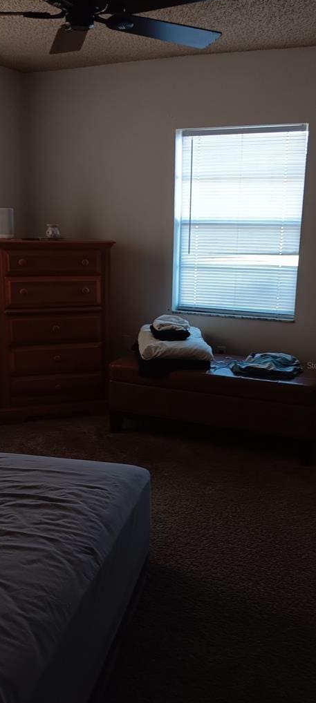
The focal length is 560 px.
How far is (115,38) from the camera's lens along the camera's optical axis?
3.44m

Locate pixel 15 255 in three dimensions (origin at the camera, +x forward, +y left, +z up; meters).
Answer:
(3.73, 0.95, 0.64)

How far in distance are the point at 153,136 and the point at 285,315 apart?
161cm

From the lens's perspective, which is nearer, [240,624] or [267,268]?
[240,624]

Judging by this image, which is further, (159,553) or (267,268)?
(267,268)

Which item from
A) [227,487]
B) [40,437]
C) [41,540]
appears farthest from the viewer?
[40,437]

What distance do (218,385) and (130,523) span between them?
63.3 inches

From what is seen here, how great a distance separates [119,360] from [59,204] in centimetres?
155

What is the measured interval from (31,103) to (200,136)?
1.43m

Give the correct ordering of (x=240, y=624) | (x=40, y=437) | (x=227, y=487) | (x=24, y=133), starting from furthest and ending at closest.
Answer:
(x=24, y=133) → (x=40, y=437) → (x=227, y=487) → (x=240, y=624)

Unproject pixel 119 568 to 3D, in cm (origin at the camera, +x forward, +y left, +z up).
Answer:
(175, 12, -69)

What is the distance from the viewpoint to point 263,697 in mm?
1659

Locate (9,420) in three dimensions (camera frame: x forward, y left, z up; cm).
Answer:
(388, 104, -48)

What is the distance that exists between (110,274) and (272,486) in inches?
76.4

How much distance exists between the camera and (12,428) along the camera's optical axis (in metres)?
3.78

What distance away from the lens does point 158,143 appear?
4055 mm

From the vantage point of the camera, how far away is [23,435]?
3.64 metres

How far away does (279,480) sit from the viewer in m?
3.08

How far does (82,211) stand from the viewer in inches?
174

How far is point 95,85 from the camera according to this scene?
4.17m

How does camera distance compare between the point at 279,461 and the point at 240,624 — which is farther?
the point at 279,461

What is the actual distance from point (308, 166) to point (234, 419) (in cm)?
172

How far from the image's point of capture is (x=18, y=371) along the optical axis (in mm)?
3880
